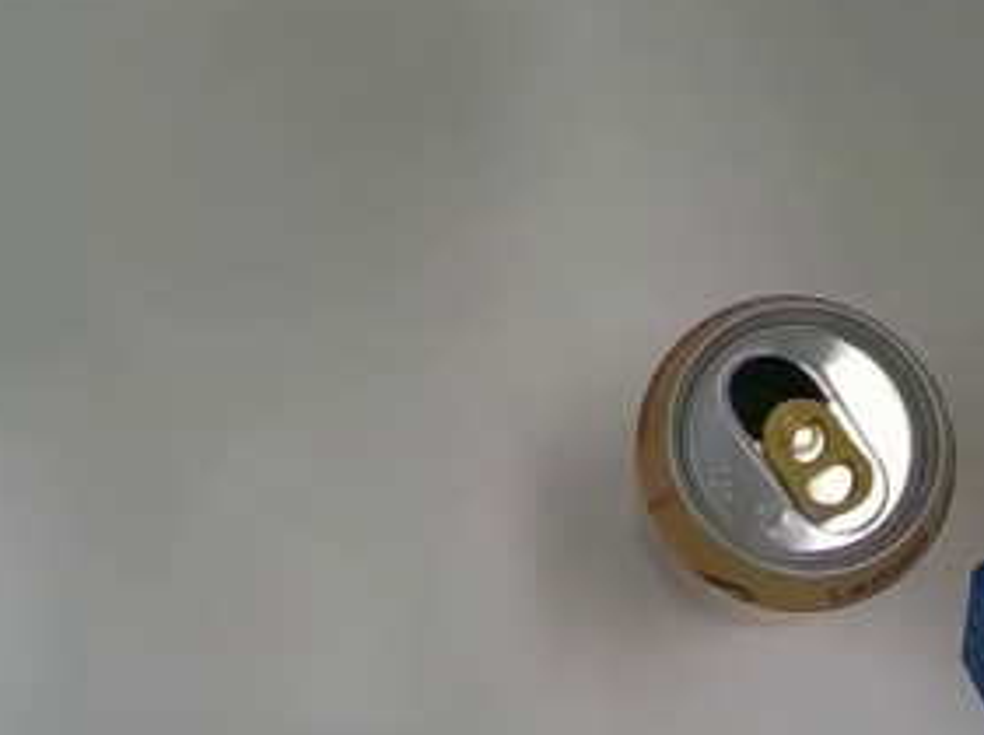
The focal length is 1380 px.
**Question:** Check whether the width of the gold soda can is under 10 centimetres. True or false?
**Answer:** True

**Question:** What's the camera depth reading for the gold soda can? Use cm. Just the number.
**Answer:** 27

